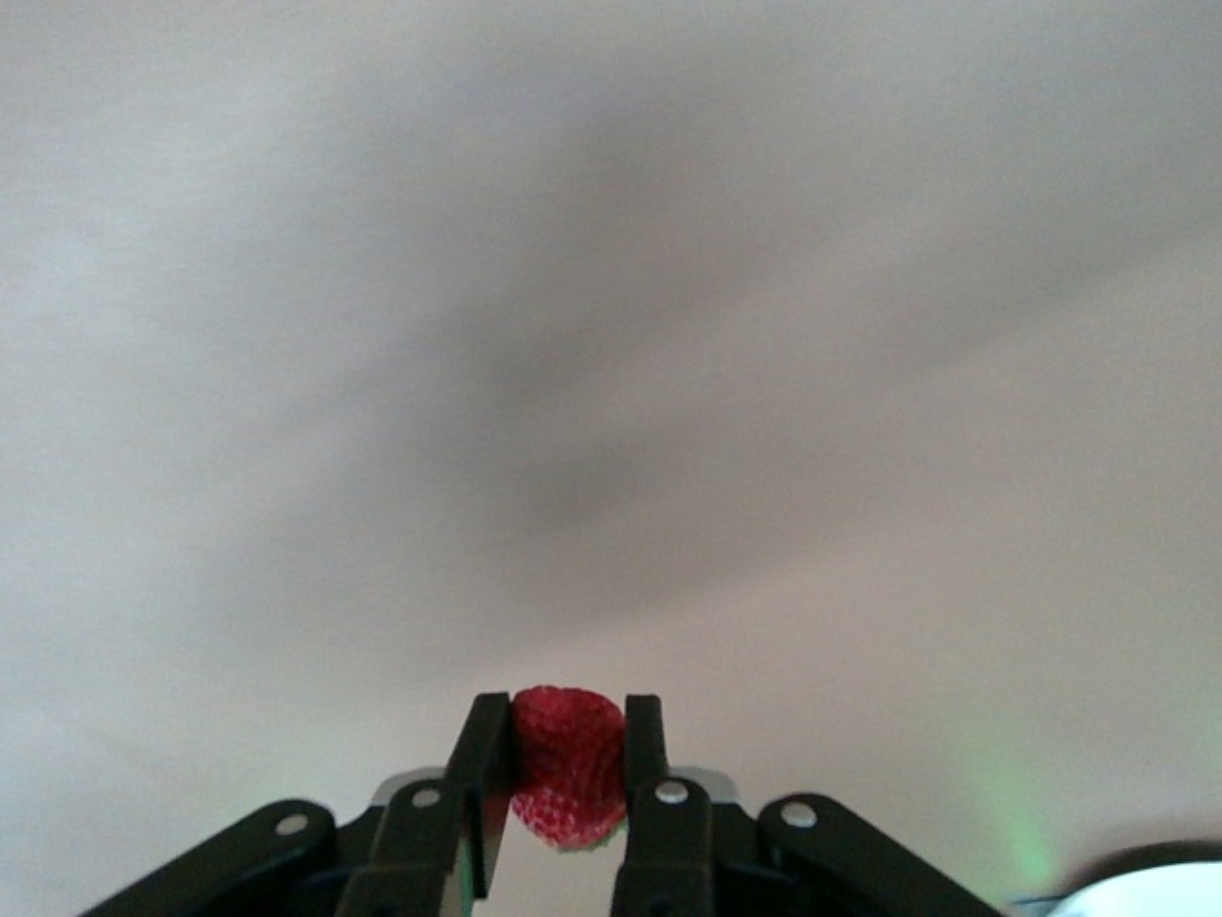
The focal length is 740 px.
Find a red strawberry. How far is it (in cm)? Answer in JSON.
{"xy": [569, 730], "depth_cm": 14.6}
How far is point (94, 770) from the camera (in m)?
0.495
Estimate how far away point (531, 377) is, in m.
0.283
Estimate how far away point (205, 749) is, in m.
0.467
